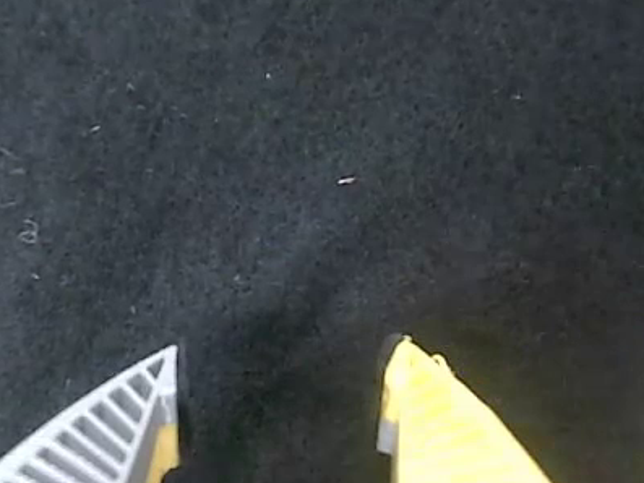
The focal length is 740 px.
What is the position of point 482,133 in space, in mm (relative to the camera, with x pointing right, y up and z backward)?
(33, 23, -161)

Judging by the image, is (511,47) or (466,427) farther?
(511,47)

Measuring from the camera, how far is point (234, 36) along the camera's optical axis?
154 millimetres

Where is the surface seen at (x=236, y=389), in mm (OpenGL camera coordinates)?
(-17, -30, -147)

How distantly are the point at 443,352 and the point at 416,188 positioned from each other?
34 millimetres

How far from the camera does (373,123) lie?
0.157 metres

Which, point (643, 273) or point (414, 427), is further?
point (643, 273)

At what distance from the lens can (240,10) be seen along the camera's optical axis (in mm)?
155

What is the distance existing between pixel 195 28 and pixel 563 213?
0.086 meters

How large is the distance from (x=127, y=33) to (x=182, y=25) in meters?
0.012

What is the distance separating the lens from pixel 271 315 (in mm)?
150

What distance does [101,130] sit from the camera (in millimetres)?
147

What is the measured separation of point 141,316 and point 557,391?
3.40 inches

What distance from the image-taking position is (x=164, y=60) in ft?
0.495

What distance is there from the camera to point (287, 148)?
0.154 m

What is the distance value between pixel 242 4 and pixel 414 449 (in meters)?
0.097

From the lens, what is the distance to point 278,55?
15.5 cm

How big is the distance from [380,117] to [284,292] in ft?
0.137

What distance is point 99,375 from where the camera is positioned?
14.2cm

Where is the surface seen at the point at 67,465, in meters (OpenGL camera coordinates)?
(-0.034, -0.030, -0.096)

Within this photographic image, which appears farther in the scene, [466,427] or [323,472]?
[323,472]
